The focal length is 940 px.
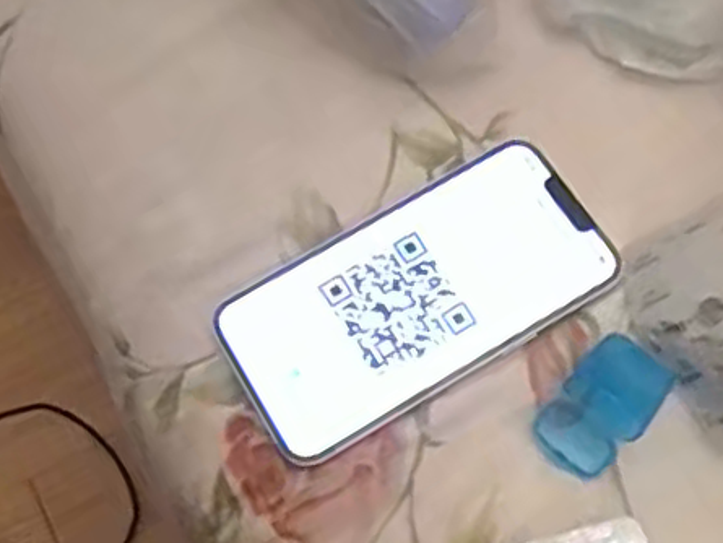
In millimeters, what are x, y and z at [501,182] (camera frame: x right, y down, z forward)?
(55, -35, 371)

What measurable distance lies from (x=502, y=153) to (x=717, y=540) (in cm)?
16.0

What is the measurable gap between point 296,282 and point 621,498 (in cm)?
13.8

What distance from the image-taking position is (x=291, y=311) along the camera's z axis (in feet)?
1.156

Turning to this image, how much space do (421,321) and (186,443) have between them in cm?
10.0

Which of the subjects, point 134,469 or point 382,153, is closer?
point 382,153

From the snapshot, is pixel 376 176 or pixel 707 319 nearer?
pixel 707 319

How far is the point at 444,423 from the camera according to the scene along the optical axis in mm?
339

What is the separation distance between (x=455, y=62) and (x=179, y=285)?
0.459 feet

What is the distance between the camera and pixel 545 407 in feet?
1.107

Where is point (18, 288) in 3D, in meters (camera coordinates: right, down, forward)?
(-0.336, 0.017, 0.912)

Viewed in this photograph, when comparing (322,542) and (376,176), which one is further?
(376,176)

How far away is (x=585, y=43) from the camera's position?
39.4cm

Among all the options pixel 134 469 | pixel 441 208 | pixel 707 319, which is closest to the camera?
pixel 707 319

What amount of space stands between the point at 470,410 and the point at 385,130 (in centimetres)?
11.9

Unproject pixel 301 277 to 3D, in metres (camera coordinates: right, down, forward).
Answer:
(-0.023, 0.002, 0.355)

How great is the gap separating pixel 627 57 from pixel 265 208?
0.161m

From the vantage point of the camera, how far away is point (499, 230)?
1.192 feet

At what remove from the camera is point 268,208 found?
1.209ft

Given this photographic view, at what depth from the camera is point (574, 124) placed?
1.260 feet

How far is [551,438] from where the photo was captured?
33.4 cm

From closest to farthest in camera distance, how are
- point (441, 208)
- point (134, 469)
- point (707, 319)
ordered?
point (707, 319)
point (441, 208)
point (134, 469)

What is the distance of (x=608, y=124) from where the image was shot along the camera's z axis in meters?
0.384
